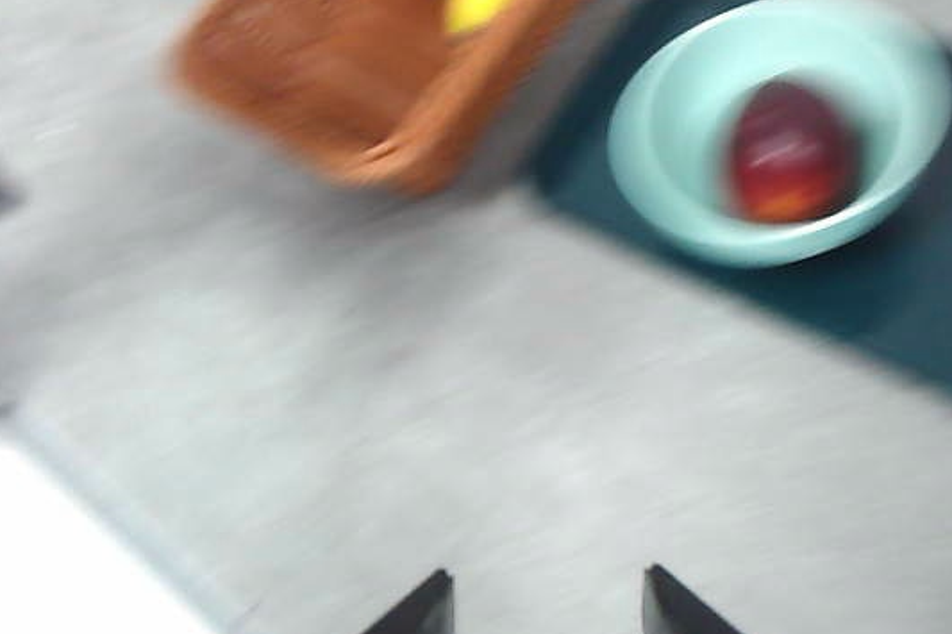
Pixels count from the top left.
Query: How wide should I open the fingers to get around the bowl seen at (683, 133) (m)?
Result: 0.160 meters
